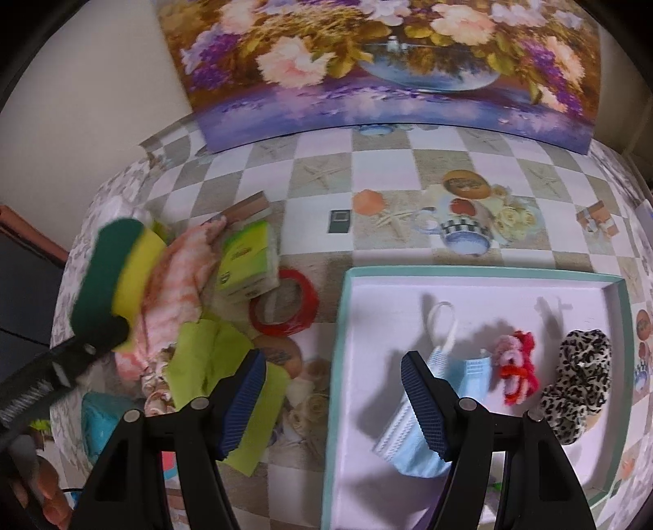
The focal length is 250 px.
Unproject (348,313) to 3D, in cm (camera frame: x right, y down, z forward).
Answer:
(1.2, 1.8, 17.3)

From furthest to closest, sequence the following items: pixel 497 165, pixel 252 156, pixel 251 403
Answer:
pixel 252 156 → pixel 497 165 → pixel 251 403

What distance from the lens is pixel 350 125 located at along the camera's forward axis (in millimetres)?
263

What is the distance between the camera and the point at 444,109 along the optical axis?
0.223m

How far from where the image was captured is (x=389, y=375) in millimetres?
171

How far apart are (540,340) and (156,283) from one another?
35.0cm

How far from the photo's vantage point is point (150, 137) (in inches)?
11.77

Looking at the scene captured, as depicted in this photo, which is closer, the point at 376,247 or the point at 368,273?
the point at 368,273

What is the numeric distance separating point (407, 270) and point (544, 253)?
0.493 feet

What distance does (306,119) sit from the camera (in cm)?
26.1

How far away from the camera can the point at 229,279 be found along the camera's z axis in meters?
0.182

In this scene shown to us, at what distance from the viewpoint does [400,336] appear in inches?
7.01

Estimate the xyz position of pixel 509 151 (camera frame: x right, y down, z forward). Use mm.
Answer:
(217, -165, 213)

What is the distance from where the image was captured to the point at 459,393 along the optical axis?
0.132 meters

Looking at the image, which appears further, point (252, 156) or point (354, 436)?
point (252, 156)

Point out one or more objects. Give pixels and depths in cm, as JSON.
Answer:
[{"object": "teal-edged white tray", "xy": [339, 326], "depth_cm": 16.0}, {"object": "bench", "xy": [384, 179], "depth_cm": 22.8}]

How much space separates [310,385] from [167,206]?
0.310m

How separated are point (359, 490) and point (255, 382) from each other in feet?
0.453
